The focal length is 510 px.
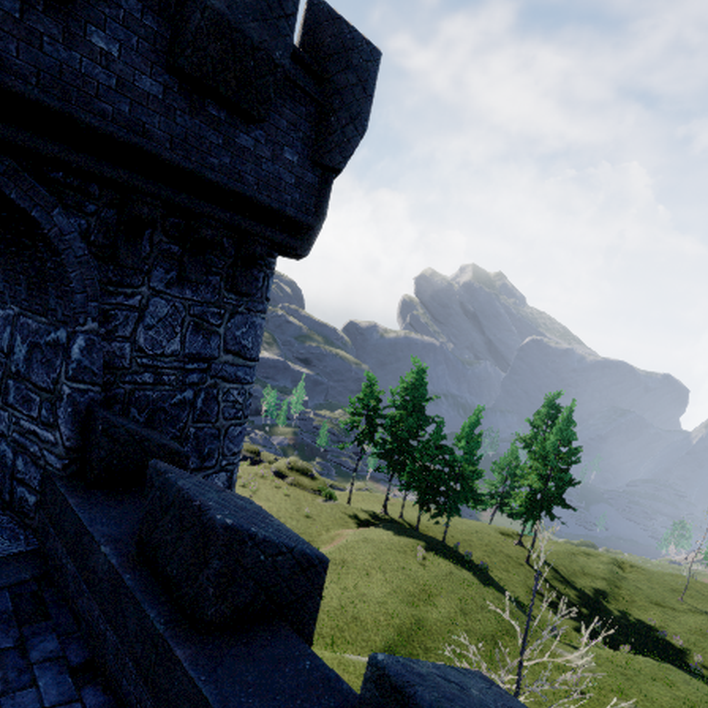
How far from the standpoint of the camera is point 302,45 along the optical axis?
7796 mm

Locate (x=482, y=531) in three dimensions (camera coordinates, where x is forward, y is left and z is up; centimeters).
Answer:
(4612, -1159, -1647)

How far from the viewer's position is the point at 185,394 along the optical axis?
24.1 ft

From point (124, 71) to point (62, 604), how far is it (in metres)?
5.59

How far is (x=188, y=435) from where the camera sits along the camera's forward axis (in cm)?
754

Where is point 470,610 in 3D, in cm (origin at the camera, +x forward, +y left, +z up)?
(2627, -606, -1370)

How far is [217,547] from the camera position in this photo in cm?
348

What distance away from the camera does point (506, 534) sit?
49.0m

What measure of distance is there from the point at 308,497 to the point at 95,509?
39427 mm

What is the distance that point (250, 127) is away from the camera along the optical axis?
6.84m

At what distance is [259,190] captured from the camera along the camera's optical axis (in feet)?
23.6

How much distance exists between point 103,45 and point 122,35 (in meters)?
0.26

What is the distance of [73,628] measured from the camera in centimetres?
463

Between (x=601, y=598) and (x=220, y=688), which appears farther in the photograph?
(x=601, y=598)

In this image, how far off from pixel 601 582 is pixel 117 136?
4594 centimetres

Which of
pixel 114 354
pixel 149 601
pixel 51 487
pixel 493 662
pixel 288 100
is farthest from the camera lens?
pixel 493 662

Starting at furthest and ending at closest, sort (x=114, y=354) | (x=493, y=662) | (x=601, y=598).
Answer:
1. (x=601, y=598)
2. (x=493, y=662)
3. (x=114, y=354)

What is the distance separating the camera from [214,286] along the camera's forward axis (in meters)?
7.44

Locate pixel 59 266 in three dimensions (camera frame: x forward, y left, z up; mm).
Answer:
(5520, 3324, 966)

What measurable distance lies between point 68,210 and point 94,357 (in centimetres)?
164

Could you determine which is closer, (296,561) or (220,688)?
(220,688)

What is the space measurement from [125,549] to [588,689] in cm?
2448

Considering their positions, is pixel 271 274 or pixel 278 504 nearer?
pixel 271 274
